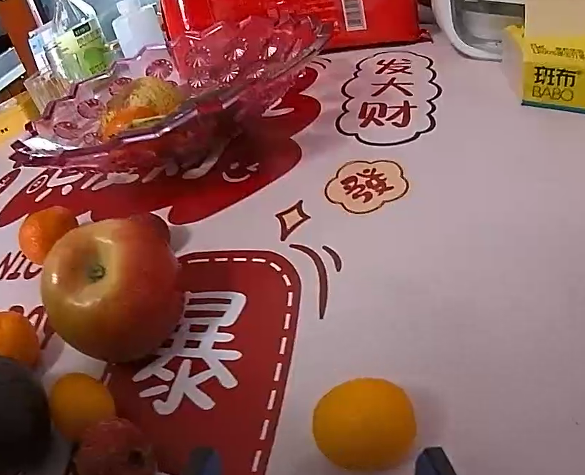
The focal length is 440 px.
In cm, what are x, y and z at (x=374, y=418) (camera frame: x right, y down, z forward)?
(2.5, 5.5, 12.4)

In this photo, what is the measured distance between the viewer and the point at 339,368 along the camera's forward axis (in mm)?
171

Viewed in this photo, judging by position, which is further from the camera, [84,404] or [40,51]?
[40,51]

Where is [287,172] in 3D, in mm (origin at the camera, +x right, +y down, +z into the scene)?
(-4, -44, 291)

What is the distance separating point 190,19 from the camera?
0.448 metres

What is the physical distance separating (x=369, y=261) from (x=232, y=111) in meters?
0.129

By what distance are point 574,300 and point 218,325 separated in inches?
6.67

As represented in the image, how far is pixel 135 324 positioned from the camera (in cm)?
17.3

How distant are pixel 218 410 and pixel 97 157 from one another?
17.0 centimetres

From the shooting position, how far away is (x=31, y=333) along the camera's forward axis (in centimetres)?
20.4

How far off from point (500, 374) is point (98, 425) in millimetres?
158

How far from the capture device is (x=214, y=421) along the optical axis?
16.4 cm

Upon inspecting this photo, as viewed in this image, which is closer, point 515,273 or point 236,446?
point 236,446

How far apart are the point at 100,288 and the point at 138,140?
0.339ft

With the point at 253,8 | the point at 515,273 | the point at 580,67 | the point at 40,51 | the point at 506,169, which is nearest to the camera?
the point at 515,273

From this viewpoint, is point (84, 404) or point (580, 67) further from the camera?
point (580, 67)

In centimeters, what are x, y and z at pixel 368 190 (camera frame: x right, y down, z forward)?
(4.5, -2.9, 25.8)

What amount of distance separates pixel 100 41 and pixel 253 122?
420 millimetres

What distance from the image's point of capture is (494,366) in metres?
0.156

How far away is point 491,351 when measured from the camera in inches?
6.36

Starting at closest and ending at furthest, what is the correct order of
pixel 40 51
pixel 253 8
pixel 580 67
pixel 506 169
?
pixel 506 169 < pixel 580 67 < pixel 253 8 < pixel 40 51

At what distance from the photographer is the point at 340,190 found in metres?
0.262

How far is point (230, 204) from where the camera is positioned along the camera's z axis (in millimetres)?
276
